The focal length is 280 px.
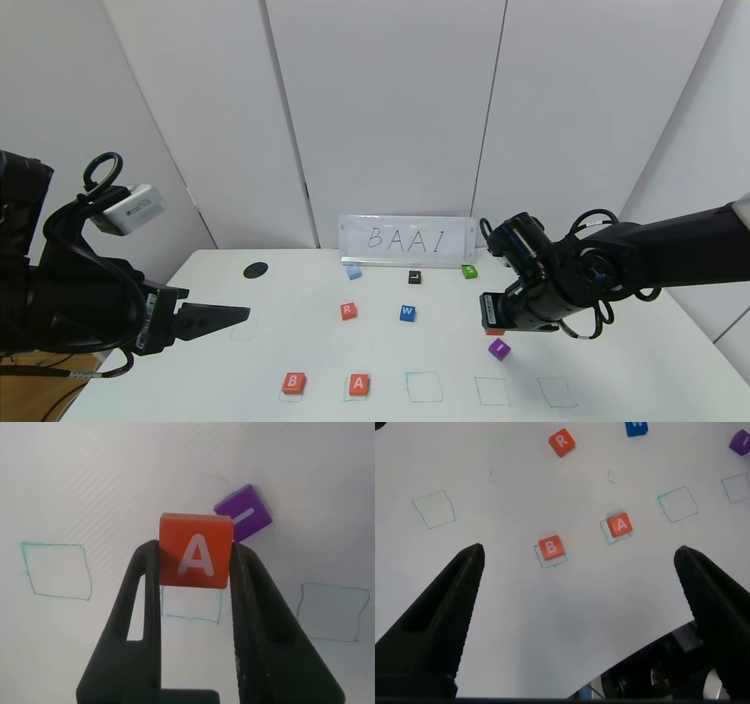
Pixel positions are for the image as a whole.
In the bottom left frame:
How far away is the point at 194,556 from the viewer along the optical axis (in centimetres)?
11.9

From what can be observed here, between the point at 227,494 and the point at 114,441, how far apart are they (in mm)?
90

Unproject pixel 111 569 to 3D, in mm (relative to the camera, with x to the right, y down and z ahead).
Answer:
(-64, 6, 235)

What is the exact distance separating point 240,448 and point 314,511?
0.225 ft

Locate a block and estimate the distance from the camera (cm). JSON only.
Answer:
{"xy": [195, 550], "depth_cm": 11.8}

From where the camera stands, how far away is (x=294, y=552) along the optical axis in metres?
0.217

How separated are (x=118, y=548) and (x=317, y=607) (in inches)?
6.51

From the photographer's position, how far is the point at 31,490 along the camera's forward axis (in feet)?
0.718

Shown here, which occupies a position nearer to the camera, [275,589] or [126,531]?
[275,589]

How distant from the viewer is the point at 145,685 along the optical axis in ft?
0.217

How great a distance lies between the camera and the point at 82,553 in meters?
0.233

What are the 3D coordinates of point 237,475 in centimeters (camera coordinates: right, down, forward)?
(3.5, -6.1, 20.3)

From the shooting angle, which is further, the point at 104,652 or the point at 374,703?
the point at 374,703

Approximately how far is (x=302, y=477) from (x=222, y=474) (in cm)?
5.5

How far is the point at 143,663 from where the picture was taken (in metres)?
0.072

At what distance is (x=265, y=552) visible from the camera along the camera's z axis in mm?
219

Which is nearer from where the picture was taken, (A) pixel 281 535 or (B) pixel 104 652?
(B) pixel 104 652

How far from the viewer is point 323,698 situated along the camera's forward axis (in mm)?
65
